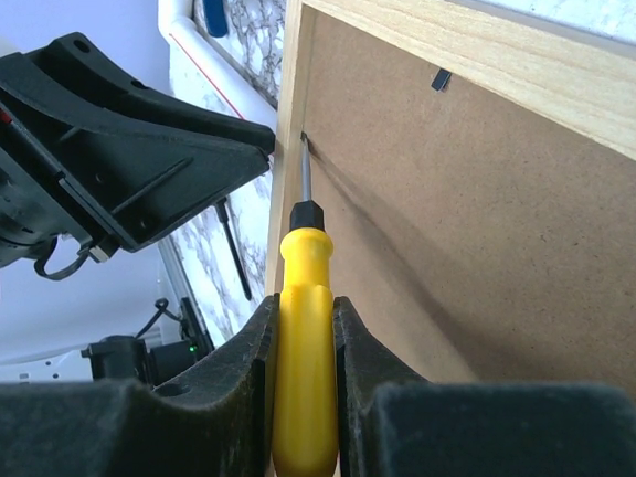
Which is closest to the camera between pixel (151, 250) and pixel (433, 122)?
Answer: Pixel (433, 122).
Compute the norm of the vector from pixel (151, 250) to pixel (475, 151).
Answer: ~79.3 cm.
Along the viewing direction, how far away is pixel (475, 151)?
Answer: ~11.7 cm.
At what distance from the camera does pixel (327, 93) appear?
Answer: ~18.1 cm.
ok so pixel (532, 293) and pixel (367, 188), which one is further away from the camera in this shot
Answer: Pixel (367, 188).
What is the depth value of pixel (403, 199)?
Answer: ~14.8 cm.
